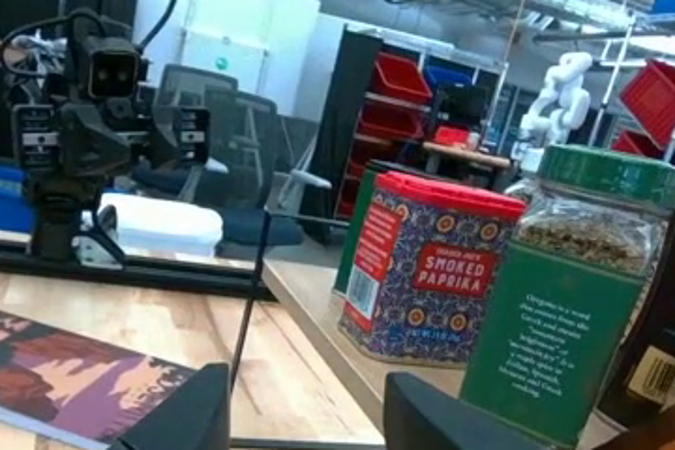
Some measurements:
**To center the gripper on the green-lidded jar @ 582,252, go left or right?**
I'd say right.

**What is the remaining forward travel for the fingers to reach the green-lidded jar @ 582,252?**
It's 3.5 inches.

